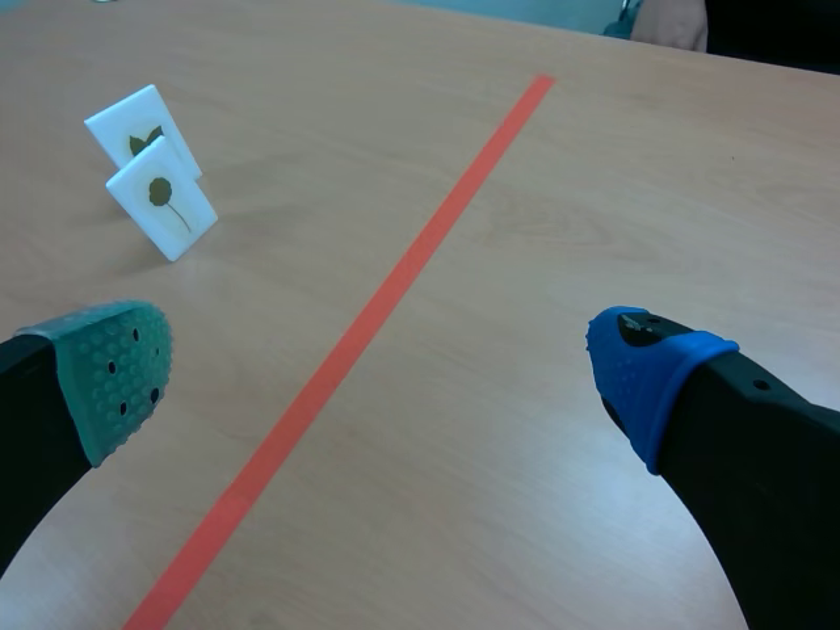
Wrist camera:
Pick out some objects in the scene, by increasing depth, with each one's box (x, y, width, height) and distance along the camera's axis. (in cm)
- red tape strip: [123, 75, 431, 555], 28.2 cm
- white tile: [106, 135, 112, 126], 38.8 cm
- white tile: [85, 85, 116, 93], 41.6 cm

